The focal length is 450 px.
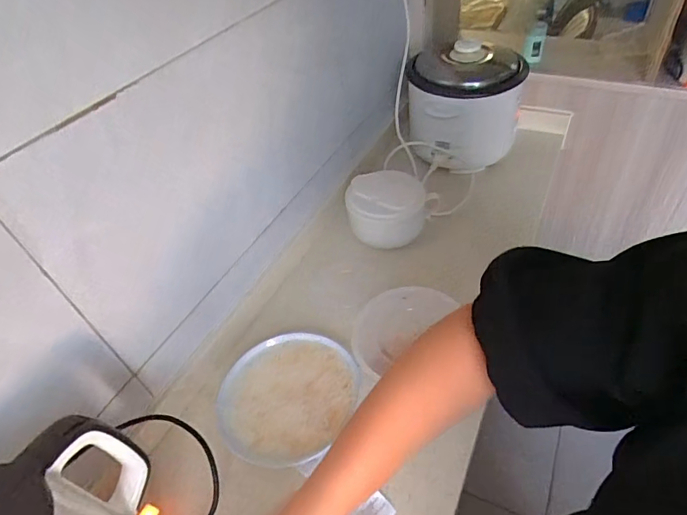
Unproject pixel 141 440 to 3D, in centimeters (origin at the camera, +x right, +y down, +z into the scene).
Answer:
(-26.0, 23.7, 61.2)

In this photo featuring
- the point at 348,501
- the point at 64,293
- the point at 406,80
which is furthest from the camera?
the point at 406,80

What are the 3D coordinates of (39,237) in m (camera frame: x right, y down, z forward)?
(-0.286, -0.019, 0.455)

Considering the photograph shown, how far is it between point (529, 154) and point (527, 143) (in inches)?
1.16

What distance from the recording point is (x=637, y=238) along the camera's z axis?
1.110 meters

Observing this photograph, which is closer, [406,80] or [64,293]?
[64,293]

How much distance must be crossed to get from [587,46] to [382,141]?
0.563 metres

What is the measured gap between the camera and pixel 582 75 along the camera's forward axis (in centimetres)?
98.5

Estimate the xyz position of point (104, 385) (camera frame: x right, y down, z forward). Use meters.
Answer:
(-0.282, 0.152, 0.564)

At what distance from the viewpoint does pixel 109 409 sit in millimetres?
576

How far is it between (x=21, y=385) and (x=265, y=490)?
31.5cm

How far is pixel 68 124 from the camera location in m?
0.450

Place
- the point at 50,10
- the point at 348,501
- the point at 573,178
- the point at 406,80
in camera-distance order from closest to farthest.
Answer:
the point at 348,501, the point at 50,10, the point at 406,80, the point at 573,178

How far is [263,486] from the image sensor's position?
61.7 cm

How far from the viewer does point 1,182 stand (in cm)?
41.3

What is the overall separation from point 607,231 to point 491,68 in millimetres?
557

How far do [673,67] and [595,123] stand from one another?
182 millimetres

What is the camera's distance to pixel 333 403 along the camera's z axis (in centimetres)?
62.8

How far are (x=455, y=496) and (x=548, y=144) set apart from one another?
877mm

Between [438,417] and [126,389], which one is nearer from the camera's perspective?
[438,417]

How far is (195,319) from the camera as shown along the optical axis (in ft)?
2.220

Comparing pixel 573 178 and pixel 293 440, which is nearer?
pixel 293 440

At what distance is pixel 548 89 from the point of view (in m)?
1.005
